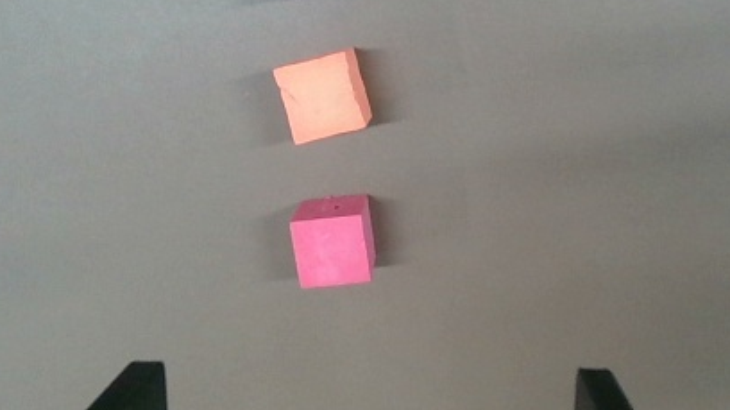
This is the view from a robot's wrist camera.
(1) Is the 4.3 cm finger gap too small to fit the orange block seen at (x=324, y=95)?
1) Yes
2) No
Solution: 1)
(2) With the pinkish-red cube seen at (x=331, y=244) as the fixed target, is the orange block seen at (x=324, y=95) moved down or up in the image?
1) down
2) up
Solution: 1)
